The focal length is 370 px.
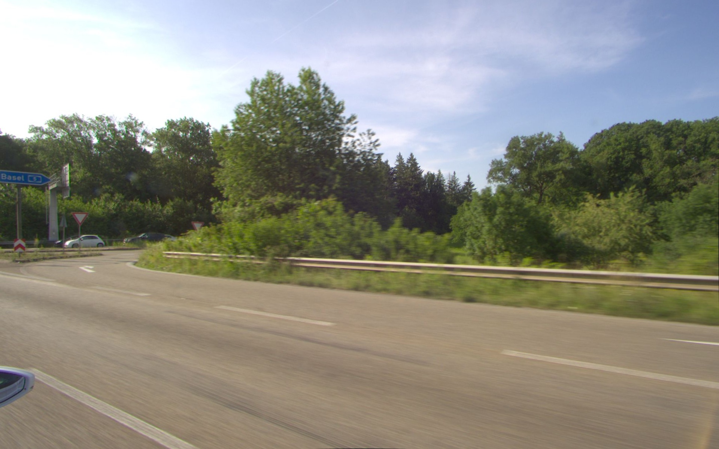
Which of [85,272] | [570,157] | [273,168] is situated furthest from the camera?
[570,157]

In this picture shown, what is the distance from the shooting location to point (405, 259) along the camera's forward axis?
39.3ft

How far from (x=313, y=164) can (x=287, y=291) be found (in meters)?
11.7

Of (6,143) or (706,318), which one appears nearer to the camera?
(706,318)

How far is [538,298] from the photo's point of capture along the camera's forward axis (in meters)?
8.21

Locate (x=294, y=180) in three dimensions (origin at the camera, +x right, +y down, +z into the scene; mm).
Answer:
(-3897, -2924, 21911)

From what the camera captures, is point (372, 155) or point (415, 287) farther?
point (372, 155)

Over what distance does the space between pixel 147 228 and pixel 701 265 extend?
63927 mm

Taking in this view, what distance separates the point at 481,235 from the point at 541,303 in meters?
28.1

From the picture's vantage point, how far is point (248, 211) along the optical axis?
19.4 metres

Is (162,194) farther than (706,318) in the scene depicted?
Yes

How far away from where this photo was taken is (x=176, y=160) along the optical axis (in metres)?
77.2

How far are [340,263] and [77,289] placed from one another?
7521 mm

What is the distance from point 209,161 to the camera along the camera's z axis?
74.8 m

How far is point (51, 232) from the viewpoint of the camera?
4546 cm

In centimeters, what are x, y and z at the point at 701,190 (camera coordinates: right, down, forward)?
(2841, -328, 3060)

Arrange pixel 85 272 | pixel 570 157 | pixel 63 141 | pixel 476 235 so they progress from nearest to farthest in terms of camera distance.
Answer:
pixel 85 272 < pixel 476 235 < pixel 63 141 < pixel 570 157

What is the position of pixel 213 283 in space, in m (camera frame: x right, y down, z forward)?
(-4.84, 1.65, 12.16)

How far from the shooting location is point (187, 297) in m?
9.13

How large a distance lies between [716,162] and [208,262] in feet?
346

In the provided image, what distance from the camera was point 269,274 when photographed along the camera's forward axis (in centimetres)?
1295

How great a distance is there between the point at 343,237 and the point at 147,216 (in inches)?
2195

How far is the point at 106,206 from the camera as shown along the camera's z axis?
58.0 meters
